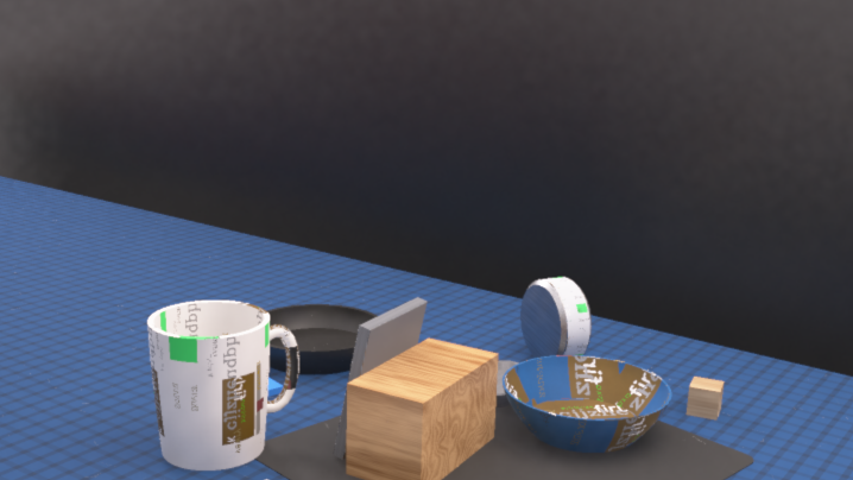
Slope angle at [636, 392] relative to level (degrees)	57°
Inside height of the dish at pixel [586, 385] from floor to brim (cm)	3.3 cm
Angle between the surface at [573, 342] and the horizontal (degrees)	79°
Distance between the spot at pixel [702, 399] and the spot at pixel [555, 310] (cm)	16.4 cm
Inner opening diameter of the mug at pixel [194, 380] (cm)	8.2 cm
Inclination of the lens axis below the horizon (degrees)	15°
